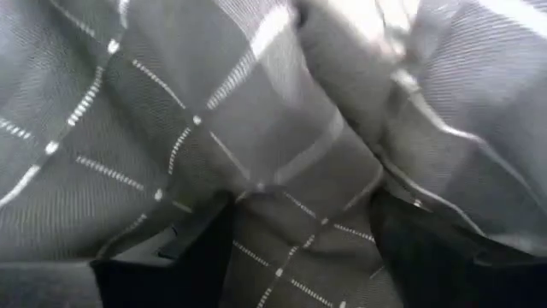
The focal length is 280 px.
> The surface at column 305, row 111 or the grey checked cloth at column 298, row 248, which one's closer? Answer in a sentence.
Of the grey checked cloth at column 298, row 248 and the surface at column 305, row 111, nearest the camera position is the surface at column 305, row 111.
> How far from the camera would you say the surface at column 357, row 92 is in meters? No need to be exact. Answer in a sentence.
The camera sees the surface at column 357, row 92 at a depth of 0.09 m.
> The surface at column 32, row 201 — depth in meters? No need to be exact. Answer in a sentence.
Along the camera's viewing axis, the surface at column 32, row 201 is 0.09 m out.
> What is the distance between the grey checked cloth at column 298, row 248 and the surface at column 2, row 166, measured point to point in meters? No need to be exact. Answer in a sentence.
The straight-line distance between the grey checked cloth at column 298, row 248 and the surface at column 2, row 166 is 0.10 m.
> How far off is the surface at column 43, row 198 from whoever took this picture in meters? No need to be exact. Answer in a sentence.
The depth of the surface at column 43, row 198 is 0.09 m.
